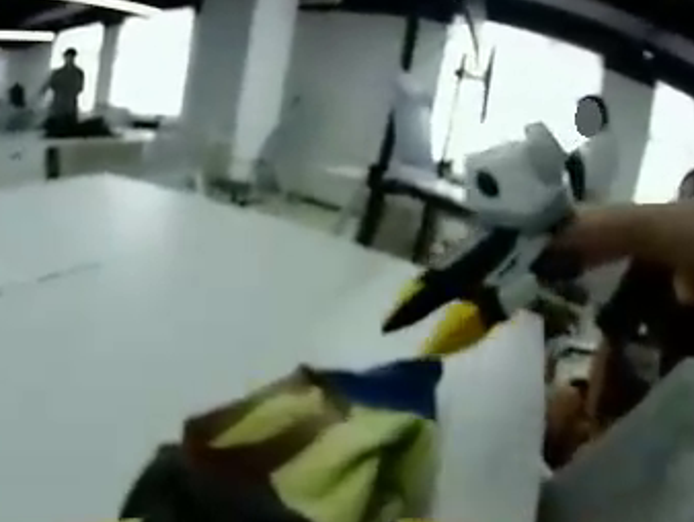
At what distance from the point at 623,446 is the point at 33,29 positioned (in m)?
7.538

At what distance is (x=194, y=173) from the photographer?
9.011ft

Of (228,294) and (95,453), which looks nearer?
(95,453)

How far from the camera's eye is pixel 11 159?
182.9 cm

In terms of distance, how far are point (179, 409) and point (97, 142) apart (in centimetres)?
274.4

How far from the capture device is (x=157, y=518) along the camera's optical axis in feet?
0.502

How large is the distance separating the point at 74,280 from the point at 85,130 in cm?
257.2

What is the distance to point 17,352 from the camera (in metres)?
0.298

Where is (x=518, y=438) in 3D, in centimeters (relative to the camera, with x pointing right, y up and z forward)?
(17.0, -15.8, 36.9)

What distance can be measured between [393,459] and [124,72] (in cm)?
633.2

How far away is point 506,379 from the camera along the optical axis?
482mm

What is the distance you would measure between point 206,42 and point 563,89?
148.34 inches

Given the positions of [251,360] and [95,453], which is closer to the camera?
[95,453]

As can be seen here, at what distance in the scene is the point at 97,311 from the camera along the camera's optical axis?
40.1 centimetres

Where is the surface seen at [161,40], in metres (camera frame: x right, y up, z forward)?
(-2.225, 3.026, 4.862)

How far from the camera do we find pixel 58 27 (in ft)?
16.647

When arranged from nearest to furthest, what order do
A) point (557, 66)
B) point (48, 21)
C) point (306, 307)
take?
point (306, 307) → point (557, 66) → point (48, 21)

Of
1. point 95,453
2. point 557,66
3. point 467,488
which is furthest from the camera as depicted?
point 557,66

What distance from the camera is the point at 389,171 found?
39.61 inches

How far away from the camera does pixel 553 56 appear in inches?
156.65

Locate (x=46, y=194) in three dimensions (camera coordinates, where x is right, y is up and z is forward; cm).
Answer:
(-68.9, 19.1, 84.7)

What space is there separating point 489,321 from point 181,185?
272.0 centimetres

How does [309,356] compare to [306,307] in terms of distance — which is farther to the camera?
[306,307]
